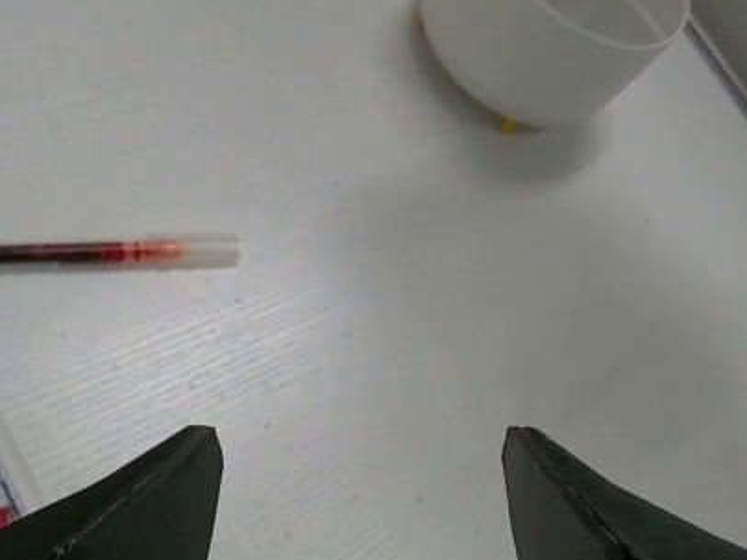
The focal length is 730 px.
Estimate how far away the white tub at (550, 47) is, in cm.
43.1
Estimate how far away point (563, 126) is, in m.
0.49
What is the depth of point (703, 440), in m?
0.44
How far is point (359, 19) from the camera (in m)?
0.45
